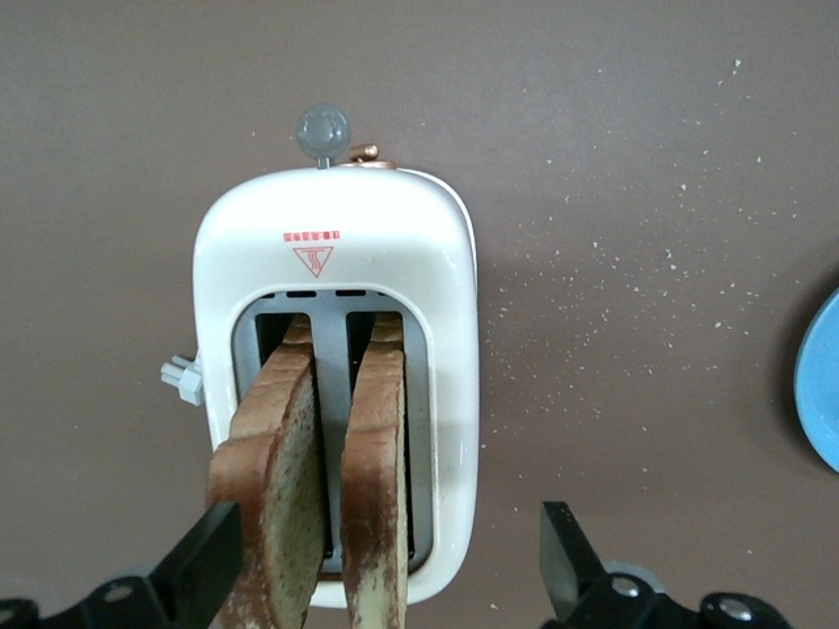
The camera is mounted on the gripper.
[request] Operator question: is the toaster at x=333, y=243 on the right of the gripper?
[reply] Nope
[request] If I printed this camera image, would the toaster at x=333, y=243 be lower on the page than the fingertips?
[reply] Nope
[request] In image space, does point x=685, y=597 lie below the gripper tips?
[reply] Yep
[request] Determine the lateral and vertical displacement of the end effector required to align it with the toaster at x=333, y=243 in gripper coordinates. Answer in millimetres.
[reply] left 27; up 90
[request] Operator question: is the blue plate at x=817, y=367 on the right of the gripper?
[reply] Yep
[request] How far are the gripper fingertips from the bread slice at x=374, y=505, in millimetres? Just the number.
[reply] 7
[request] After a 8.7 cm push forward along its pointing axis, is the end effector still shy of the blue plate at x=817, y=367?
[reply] Yep
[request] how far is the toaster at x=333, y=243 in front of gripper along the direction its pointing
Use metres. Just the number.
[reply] 0.055
